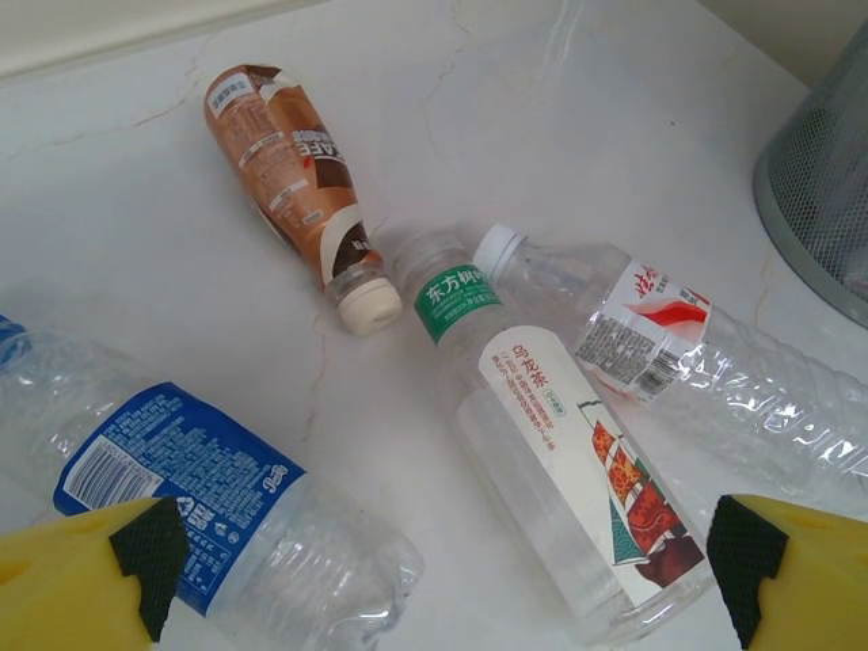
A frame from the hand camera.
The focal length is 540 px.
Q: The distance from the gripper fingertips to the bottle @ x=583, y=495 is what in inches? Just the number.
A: 5.1
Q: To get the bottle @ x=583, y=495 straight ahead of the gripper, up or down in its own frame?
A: down
